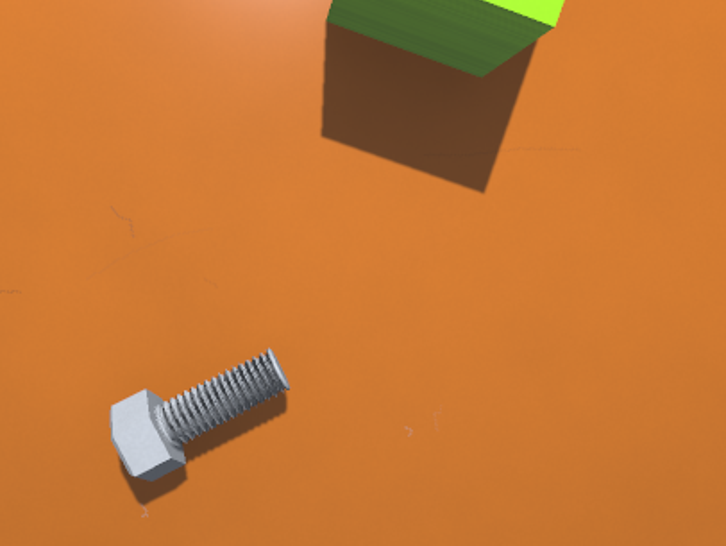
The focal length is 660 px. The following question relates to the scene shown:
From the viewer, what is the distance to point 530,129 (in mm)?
150

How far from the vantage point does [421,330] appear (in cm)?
14.9

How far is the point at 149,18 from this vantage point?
0.14 meters

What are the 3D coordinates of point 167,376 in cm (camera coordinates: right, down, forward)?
(-4.3, 2.3, 14.1)

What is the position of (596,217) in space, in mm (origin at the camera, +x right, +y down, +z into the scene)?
(52, -12, 154)

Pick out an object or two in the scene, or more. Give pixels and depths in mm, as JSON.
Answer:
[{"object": "bolt", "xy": [168, 425], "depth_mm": 130}]

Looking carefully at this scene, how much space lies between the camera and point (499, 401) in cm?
15.3

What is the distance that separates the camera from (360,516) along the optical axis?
0.492 feet

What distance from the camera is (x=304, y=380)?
14.6 centimetres

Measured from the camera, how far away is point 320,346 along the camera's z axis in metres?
0.15

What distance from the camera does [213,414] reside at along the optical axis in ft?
0.43
